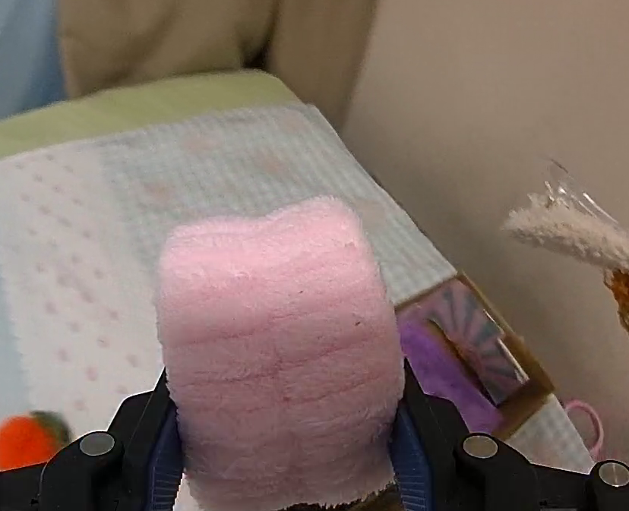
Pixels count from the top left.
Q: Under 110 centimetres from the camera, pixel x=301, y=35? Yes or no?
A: yes
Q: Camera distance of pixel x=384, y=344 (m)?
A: approx. 0.097 metres
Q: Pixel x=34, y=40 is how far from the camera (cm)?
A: approx. 67.6 centimetres
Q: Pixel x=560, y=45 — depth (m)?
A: approx. 0.515 metres
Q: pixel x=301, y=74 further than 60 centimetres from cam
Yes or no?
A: yes
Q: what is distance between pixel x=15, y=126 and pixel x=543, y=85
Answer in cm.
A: approx. 82.7 centimetres
